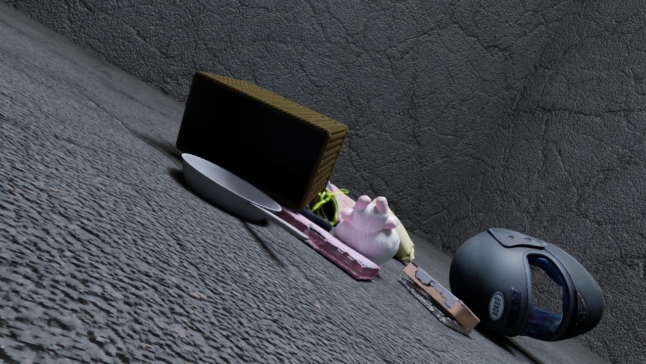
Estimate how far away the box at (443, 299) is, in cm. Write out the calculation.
Edge pixels: (402, 270), (473, 328)
Real span ≈ 19.4 cm
Apparent span = √((473 − 402)² + (328 − 270)²) = 92 px
Focal length ≈ 460 px
Depth = focal length × real span / apparent span = 460 × 19.4 / 92 = 97.0 cm
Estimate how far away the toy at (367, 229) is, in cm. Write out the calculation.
Edge pixels: (342, 210), (399, 247)
Real span ≈ 13.8 cm
Apparent span = √((399 − 342)² + (247 − 210)²) = 68 px
Depth = focal length × real span / apparent span = 460 × 13.8 / 68 = 93.4 cm
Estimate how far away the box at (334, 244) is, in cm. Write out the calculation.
Edge pixels: (278, 212), (375, 277)
Real span ≈ 22.6 cm
Apparent span = √((375 − 278)² + (277 − 212)²) = 117 px
Depth = focal length × real span / apparent span = 460 × 22.6 / 117 = 88.9 cm
